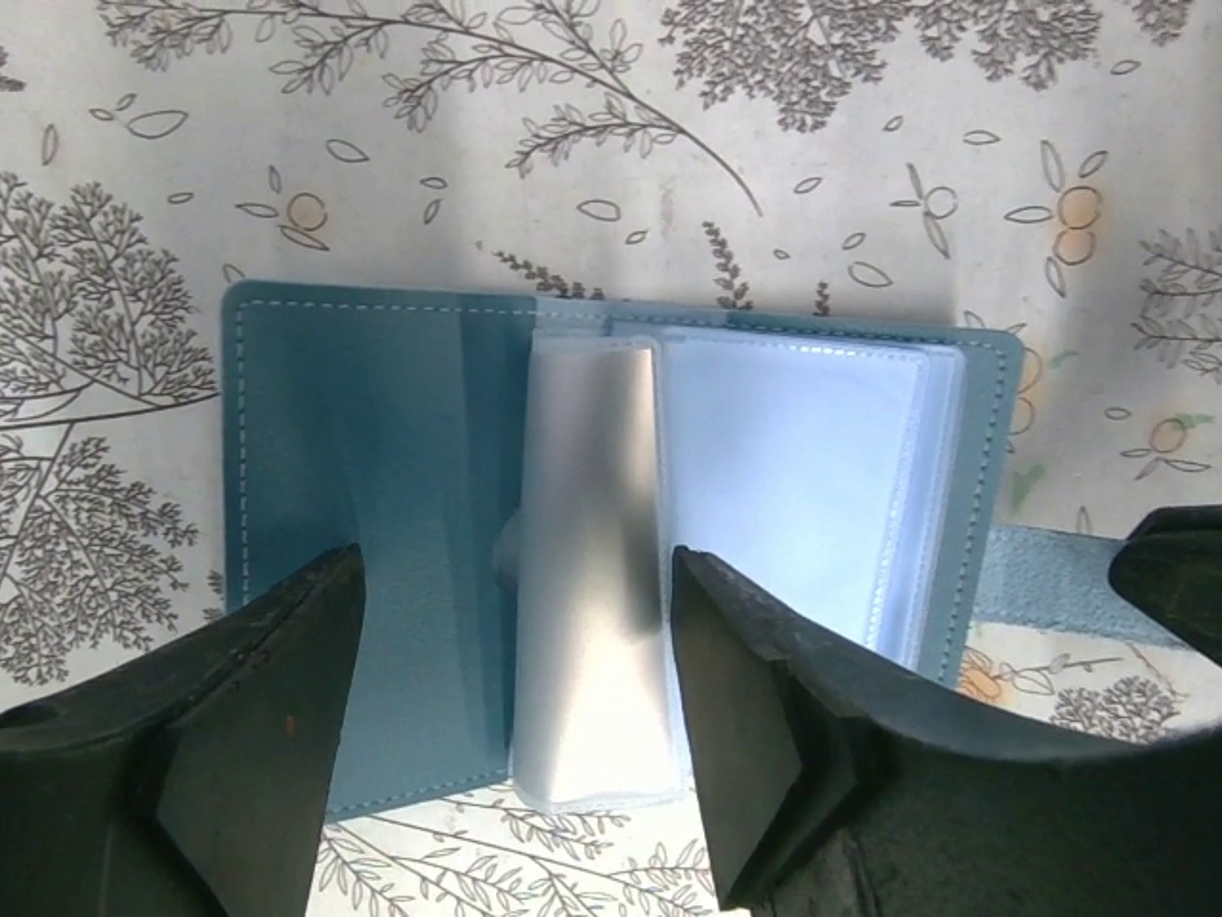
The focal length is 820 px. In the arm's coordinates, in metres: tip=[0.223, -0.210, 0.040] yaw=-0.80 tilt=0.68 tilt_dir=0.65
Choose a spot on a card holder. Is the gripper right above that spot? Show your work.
Card holder: pixel (375, 400)
Where the gripper would land: (517, 556)
Error right in the image ≈ -0.024 m
Error up in the image ≈ 0.031 m
Image right, in the arm's axes = (cos(yaw), sin(yaw)) = (cos(-0.80), sin(-0.80)) = (0.697, -0.717)
Image up, in the arm's axes = (-sin(yaw), cos(yaw)) = (0.717, 0.697)
Move = error right × image right + error up × image up = -0.024 × (0.697, -0.717) + 0.031 × (0.717, 0.697) = (0.005, 0.039) m
Goal = tip + move = (0.223, -0.210) + (0.005, 0.039) = (0.228, -0.171) m
Length of the move = √(0.005² + 0.039²) = 0.039 m
Lined up (within 0.02 m)? 0.039 ≥ 0.02, so no
